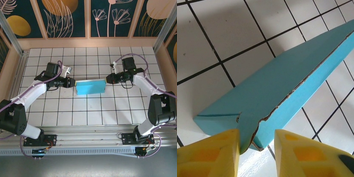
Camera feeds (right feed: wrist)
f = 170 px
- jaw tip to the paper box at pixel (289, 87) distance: 42 mm.
